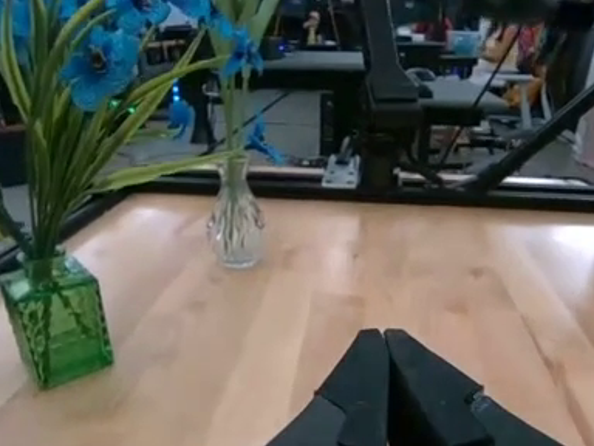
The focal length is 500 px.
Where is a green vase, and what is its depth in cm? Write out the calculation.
Pixel: (56, 318)
Edges: (40, 258), (77, 376)
Size in pixels = sqrt((77 - 40)^2 + (376 - 258)^2) = 124 px
Actual size ≈ 8.9 cm
Distance = focal length * actual size / size in pixels = 500 * 8.9 / 124 = 35.9 cm
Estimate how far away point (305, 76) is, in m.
1.338
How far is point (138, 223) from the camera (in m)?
0.668
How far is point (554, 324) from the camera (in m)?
0.452
